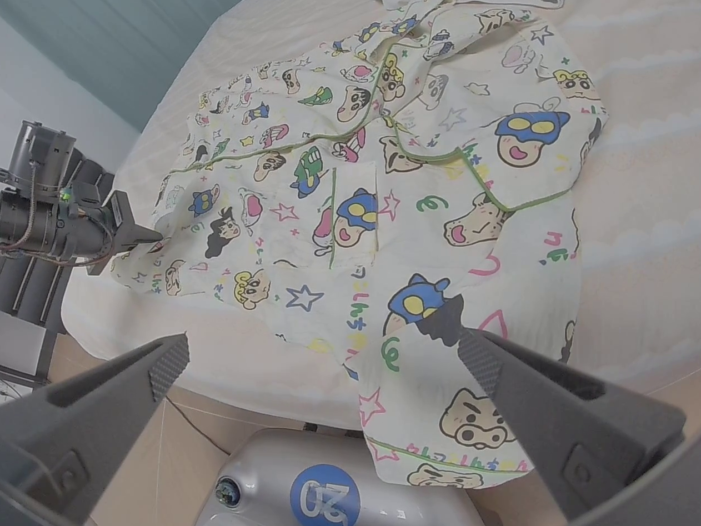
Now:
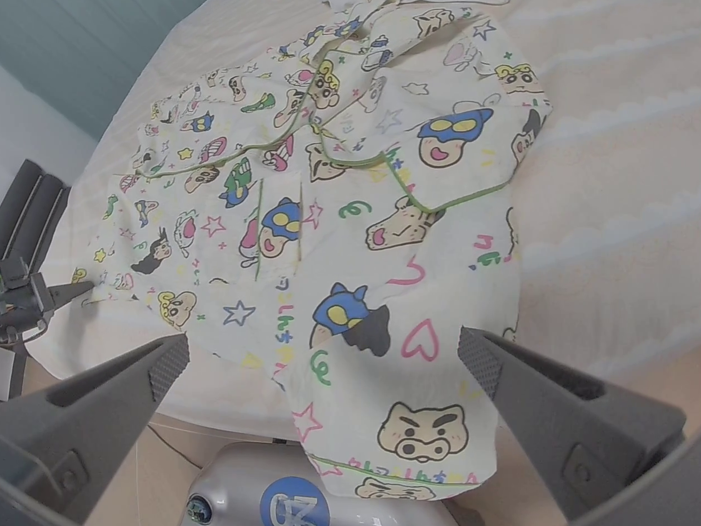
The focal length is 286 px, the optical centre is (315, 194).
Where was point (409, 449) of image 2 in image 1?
[468, 435]
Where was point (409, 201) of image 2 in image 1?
[486, 198]
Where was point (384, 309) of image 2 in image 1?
[458, 299]
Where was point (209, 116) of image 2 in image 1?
[264, 107]
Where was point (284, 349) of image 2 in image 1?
[357, 335]
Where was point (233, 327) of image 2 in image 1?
[298, 311]
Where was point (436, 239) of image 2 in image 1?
[510, 235]
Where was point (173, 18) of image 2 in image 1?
[215, 10]
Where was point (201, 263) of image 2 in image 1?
[265, 243]
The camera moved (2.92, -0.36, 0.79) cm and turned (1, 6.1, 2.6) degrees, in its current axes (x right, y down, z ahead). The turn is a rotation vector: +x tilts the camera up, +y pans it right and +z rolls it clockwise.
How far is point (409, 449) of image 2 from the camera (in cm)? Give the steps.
In image 1: (468, 435)
Lens distortion: too large to triangulate
Depth by eye ~ 12.3 cm
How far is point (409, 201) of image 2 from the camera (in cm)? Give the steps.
In image 1: (486, 198)
Lens distortion: too large to triangulate
Depth by eye ~ 17.4 cm
